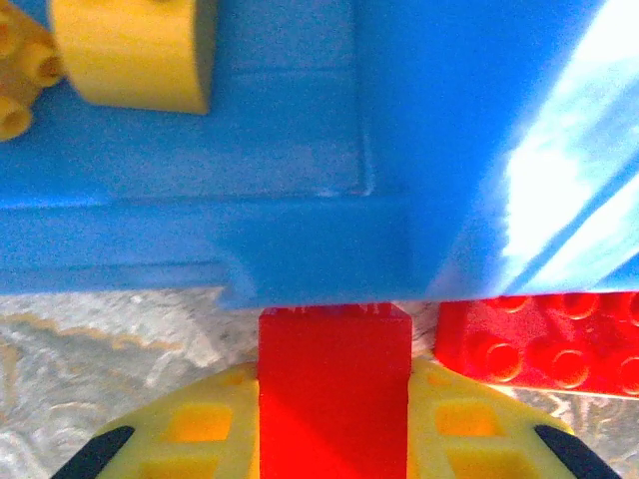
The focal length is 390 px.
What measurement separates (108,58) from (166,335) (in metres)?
0.073

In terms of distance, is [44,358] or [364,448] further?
[44,358]

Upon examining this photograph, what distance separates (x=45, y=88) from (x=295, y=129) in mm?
70

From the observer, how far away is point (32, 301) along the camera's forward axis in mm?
109

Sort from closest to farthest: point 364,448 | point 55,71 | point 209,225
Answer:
point 209,225 < point 364,448 < point 55,71

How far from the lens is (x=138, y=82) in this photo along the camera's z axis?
0.095 metres

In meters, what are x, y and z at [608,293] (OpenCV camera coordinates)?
(0.068, 0.013, 0.092)

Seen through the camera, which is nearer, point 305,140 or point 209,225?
point 209,225

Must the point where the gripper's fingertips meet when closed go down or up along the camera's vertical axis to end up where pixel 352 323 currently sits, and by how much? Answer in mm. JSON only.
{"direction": "up", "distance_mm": 18}

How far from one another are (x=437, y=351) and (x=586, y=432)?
0.183ft

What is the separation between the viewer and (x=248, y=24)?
107 mm

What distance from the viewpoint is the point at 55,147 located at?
4.22 inches

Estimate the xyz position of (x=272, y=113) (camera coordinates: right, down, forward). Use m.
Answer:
(-0.014, -0.035, 0.108)

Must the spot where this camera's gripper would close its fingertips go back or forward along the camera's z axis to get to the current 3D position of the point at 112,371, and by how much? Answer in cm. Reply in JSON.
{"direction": "forward", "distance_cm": 1.7}

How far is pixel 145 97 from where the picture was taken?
100 mm

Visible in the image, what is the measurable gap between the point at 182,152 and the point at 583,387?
0.392 ft

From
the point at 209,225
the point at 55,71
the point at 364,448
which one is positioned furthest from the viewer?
the point at 55,71

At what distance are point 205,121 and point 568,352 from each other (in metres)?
0.110

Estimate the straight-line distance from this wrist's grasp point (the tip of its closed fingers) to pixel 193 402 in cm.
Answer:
3.4

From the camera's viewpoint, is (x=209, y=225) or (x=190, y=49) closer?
(x=209, y=225)

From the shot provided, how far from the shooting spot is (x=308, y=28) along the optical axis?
0.109 m

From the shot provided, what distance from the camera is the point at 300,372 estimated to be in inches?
3.12

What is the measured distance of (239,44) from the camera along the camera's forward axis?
0.352 ft

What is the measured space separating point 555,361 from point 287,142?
0.287 feet

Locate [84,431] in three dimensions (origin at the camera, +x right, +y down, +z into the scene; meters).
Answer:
(-0.068, 0.055, 0.110)

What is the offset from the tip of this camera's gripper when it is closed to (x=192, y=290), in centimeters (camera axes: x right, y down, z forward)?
(-3.9, -2.1, 1.8)

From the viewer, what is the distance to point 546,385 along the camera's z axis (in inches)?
3.69
